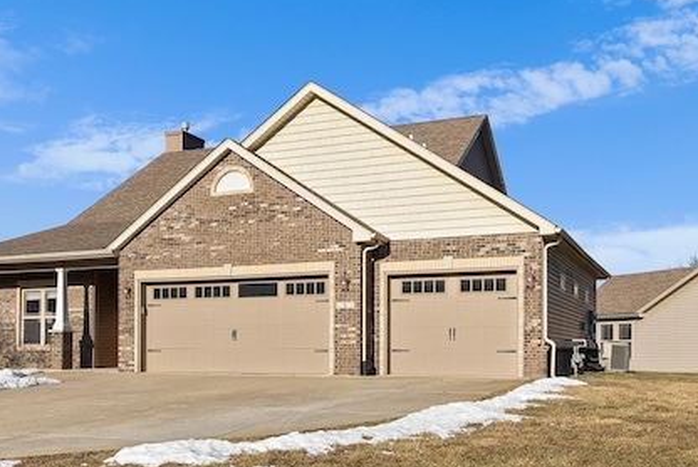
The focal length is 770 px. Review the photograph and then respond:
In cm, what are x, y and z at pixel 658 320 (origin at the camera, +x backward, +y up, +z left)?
(-3511, -385, -1373)

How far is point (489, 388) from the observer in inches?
613

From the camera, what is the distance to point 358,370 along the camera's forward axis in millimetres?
18912

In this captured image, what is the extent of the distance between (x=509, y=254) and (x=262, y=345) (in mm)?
6660

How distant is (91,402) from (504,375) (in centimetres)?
948

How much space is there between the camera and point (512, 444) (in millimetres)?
9215

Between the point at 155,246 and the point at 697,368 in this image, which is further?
the point at 697,368

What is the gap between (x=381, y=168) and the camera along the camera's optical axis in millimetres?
20497

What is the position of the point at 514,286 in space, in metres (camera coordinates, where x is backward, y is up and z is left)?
(-18.52, -1.25, -3.90)

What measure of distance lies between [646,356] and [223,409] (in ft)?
91.0

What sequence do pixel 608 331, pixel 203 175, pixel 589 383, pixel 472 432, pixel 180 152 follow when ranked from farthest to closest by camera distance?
pixel 608 331 → pixel 180 152 → pixel 203 175 → pixel 589 383 → pixel 472 432

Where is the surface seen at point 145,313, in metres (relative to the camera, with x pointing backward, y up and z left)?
(-21.40, -2.24, 5.72)

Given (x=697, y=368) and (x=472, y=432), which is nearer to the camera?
(x=472, y=432)

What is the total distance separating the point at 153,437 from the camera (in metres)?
9.82

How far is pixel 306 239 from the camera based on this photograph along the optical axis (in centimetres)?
1970

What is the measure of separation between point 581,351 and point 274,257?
1105 centimetres

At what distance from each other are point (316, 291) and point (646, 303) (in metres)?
23.6

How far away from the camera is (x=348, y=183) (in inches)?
823

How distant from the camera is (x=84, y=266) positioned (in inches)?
893

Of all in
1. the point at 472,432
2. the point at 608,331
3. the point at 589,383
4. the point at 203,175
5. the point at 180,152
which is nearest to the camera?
the point at 472,432

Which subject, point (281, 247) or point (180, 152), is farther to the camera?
point (180, 152)

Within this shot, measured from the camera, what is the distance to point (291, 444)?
356 inches

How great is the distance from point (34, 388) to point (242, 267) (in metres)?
5.95
